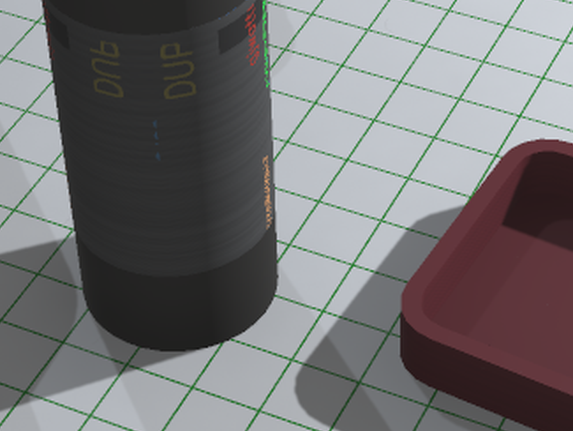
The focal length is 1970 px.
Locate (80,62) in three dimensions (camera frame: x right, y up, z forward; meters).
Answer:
(-0.068, 0.050, 0.656)

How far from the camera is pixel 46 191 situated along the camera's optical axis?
808 mm

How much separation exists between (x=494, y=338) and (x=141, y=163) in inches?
6.10

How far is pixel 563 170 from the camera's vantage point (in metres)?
0.78

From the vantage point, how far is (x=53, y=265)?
77.6cm

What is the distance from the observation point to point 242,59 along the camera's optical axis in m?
0.66

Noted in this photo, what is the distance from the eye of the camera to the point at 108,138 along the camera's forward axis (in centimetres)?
67.3

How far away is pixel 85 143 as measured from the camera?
2.242 ft

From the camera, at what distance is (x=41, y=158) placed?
0.82m

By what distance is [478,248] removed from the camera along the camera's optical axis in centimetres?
76.6

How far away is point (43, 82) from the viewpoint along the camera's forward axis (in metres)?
0.86

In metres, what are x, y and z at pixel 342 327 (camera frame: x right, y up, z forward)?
(0.021, -0.042, 0.748)

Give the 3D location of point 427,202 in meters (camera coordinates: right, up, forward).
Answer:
(0.057, 0.005, 0.797)
